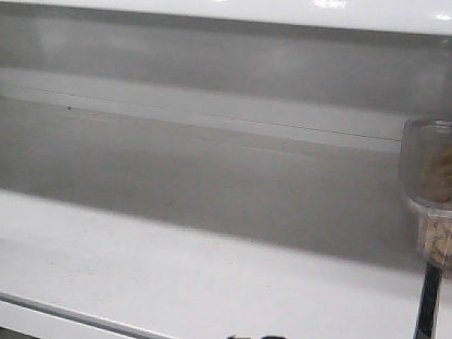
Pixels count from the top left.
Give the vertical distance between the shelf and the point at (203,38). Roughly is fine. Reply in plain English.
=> Its height is 123 millimetres.
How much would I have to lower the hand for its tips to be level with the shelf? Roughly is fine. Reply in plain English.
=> I'd estimate 243 millimetres.
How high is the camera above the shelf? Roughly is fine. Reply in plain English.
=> The camera is at 342 millimetres.
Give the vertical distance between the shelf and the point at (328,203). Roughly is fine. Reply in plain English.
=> It's 0 millimetres up.
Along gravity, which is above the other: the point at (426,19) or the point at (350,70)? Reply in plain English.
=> It's the point at (426,19).
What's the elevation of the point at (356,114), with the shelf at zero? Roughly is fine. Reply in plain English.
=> It's 46 millimetres up.
